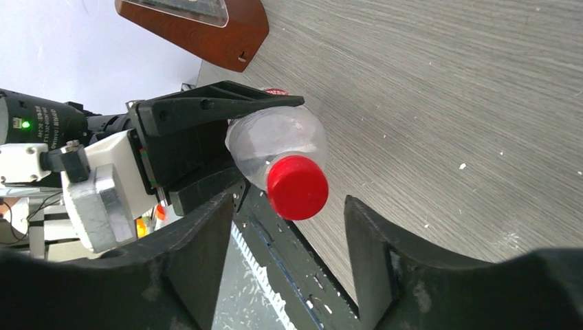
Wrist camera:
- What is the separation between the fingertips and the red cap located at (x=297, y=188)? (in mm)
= 8
